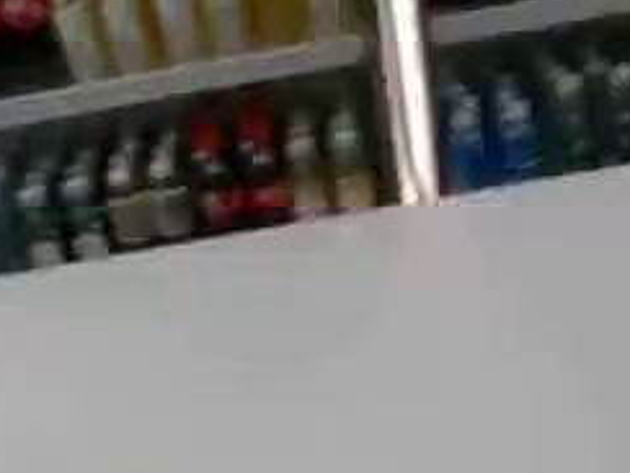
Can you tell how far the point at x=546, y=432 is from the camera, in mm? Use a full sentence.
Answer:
In this image, the depth of the point at x=546, y=432 is roughly 347 millimeters.
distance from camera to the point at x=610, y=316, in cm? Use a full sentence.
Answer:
From where the picture was taken, the point at x=610, y=316 is about 41.6 centimeters away.
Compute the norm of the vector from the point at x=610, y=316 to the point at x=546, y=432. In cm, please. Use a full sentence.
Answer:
The distance separating the point at x=610, y=316 and the point at x=546, y=432 is roughly 9.4 centimeters.
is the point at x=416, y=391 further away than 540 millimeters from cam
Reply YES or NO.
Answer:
NO
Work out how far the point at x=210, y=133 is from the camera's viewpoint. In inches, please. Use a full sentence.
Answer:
From the viewpoint of this photo, the point at x=210, y=133 is 53.1 inches away.
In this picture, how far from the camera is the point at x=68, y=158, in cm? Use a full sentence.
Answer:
The distance between the lens and the point at x=68, y=158 is 150.0 centimeters.
